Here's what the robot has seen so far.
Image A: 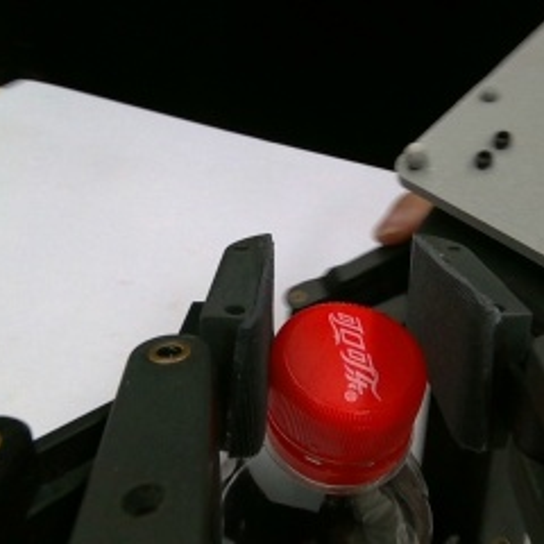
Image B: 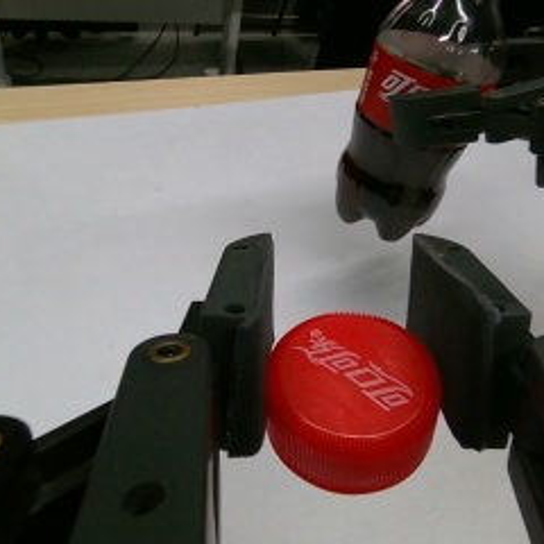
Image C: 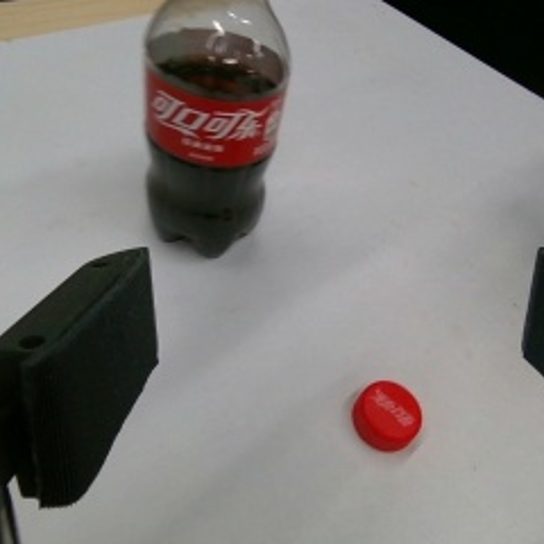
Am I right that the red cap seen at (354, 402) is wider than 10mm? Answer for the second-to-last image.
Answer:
yes
